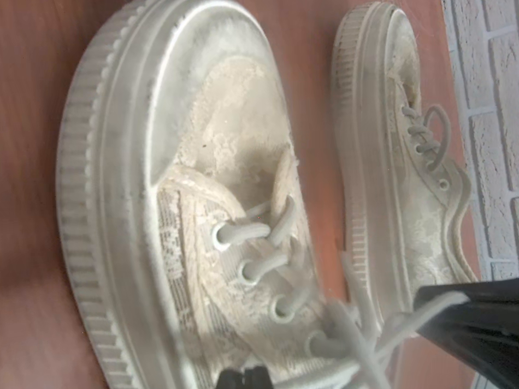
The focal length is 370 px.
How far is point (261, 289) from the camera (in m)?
0.126
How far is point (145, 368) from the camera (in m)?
0.119
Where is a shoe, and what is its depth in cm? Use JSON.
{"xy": [408, 190], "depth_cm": 25.8}
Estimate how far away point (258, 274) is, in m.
0.126
